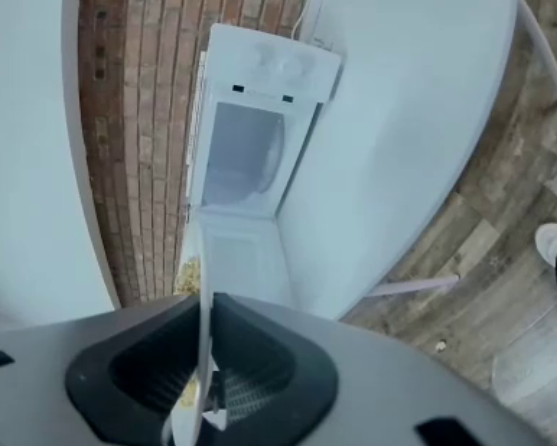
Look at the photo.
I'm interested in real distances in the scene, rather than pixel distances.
The distance separating pixel (269, 124) and pixel (292, 163) is roughly 7.9 inches.
Between pixel (75, 211) and pixel (355, 211), the one that lies farther from the camera is pixel (75, 211).
The camera is separated from pixel (75, 285) by 36.2 inches.
The Euclidean distance from pixel (88, 114) to pixel (75, 285) measures 40.4 inches.
Pixel (292, 163) lies at roughly 20.5 inches from the camera.
The camera is separated from pixel (269, 124) by 24.9 inches.
